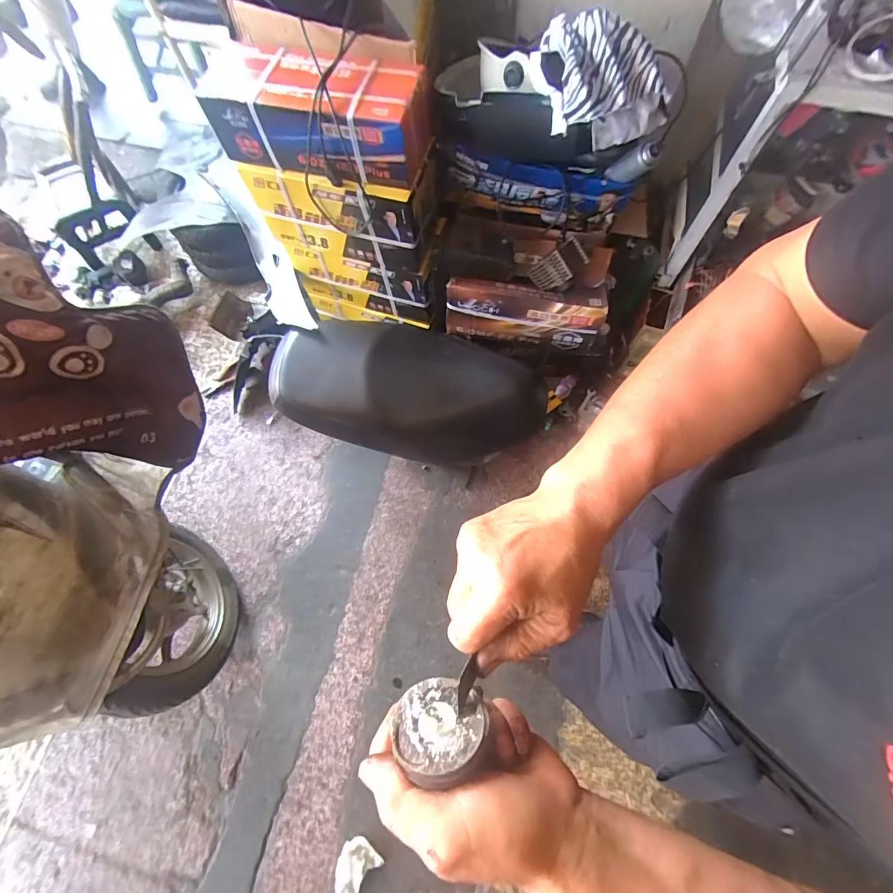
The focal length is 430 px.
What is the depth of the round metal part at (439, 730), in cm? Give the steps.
Endpoints: (440, 677), (440, 790)
True size: about 6.4 cm
Size in pixels = 790 - 677 = 113 px
Depth = focal length * true size / size in pixels = 430 * 6.4 / 113 = 24.4 cm
